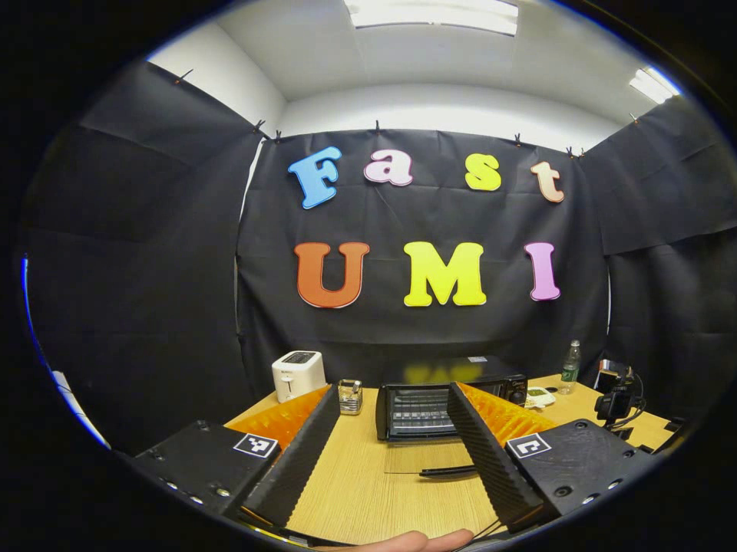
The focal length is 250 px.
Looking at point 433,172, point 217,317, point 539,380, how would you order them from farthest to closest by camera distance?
point 433,172 > point 217,317 > point 539,380

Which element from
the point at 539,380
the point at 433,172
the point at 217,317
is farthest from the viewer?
the point at 433,172

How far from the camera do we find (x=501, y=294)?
863 millimetres

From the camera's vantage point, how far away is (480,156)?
3.191ft

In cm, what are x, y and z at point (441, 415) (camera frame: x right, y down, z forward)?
(16.3, 37.9, 47.4)

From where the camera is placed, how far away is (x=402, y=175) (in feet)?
3.19

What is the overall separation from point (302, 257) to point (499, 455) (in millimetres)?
953

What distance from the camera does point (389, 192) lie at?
3.162 ft

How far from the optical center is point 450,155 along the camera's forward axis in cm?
98.2

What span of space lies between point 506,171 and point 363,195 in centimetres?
71.3

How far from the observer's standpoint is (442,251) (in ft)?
3.01

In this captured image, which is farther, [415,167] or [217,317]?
[415,167]

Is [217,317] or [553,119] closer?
[217,317]

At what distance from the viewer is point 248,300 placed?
3.019 feet

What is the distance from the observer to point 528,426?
70 millimetres

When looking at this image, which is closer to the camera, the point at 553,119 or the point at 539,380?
the point at 539,380

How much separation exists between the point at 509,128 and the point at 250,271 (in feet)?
5.36

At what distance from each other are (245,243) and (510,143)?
4.710 ft

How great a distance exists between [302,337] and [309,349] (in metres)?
0.06

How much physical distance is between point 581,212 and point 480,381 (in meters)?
1.09

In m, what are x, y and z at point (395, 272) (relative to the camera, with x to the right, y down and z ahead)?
(0.102, -0.015, 0.922)

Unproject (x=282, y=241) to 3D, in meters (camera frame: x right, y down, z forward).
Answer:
(-0.353, -0.161, 0.954)

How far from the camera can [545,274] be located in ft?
2.75
